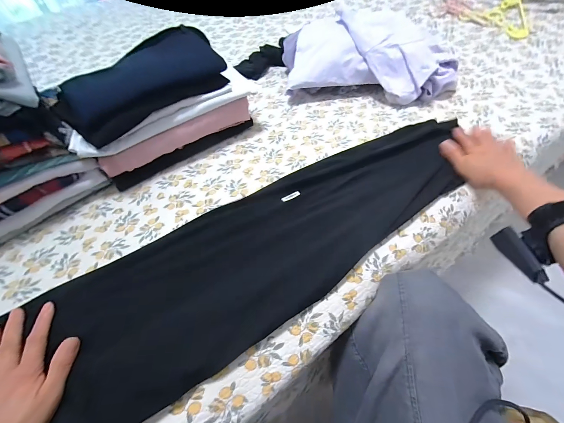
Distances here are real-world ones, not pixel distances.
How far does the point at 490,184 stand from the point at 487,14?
2.460ft

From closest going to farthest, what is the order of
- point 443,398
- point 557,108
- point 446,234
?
point 443,398, point 446,234, point 557,108

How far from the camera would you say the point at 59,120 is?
16.11 inches

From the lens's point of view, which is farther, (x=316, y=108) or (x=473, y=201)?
(x=316, y=108)

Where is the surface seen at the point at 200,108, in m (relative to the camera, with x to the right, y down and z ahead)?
(-0.150, -0.190, 0.463)

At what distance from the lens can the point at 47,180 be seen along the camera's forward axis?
393 mm

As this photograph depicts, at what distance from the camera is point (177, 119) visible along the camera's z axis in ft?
1.48

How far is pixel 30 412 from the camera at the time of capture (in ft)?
0.81

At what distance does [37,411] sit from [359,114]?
0.66 meters

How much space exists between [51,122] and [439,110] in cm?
72.7

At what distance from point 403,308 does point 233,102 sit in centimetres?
46.0

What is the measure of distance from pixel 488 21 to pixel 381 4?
1.104 ft

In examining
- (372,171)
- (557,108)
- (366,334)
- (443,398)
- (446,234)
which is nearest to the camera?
(443,398)

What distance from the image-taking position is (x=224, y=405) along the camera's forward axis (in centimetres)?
27.8

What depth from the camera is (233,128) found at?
1.817 feet

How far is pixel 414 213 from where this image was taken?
39.6 centimetres

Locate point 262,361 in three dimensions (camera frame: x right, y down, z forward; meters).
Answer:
(-0.023, 0.179, 0.298)

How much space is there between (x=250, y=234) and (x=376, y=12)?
94.9cm

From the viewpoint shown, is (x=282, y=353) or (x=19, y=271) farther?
(x=19, y=271)

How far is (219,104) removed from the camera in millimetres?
481

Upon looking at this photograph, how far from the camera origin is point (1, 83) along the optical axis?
33.3 centimetres

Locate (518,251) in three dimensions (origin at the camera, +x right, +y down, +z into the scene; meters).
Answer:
(0.295, 0.050, 0.310)
